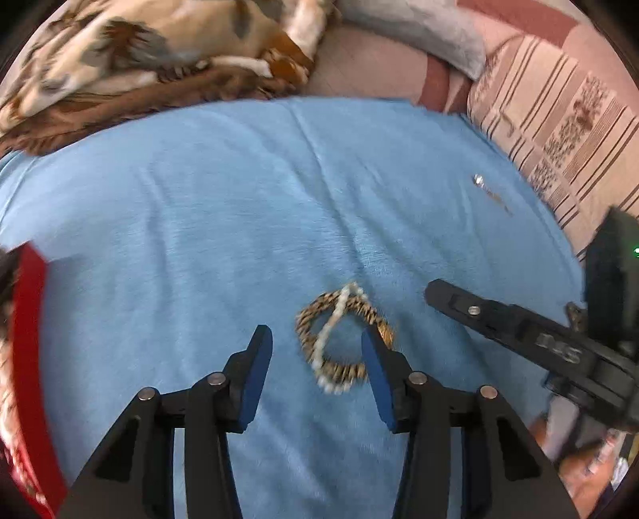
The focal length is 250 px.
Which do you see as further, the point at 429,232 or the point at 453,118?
the point at 453,118

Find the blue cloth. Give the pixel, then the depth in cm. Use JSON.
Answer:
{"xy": [240, 200], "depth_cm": 19.2}

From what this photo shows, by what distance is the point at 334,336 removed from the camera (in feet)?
0.503

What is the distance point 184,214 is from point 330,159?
0.509 ft

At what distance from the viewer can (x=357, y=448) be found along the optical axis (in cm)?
11.8

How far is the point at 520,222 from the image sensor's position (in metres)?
0.271

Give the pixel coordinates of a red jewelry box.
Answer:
(28, 339)

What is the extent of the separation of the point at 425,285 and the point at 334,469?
0.492 ft

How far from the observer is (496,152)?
38.5cm

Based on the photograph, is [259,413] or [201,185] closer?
[259,413]

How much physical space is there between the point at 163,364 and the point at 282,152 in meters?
0.219

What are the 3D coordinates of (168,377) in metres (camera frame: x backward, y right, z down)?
(-0.118, -0.090, 0.066)

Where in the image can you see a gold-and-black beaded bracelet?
(340, 339)

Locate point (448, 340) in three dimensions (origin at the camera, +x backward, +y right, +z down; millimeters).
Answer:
(-164, 100, 56)

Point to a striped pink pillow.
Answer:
(567,120)

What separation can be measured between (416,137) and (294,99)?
197 mm

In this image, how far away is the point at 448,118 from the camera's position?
41.4 centimetres

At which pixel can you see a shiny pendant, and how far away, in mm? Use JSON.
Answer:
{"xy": [489, 192], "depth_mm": 287}

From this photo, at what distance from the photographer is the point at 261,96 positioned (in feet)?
0.997

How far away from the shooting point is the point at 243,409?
68 millimetres

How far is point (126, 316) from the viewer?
12.8cm

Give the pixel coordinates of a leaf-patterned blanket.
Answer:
(152, 60)

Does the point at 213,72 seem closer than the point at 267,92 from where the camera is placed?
Yes
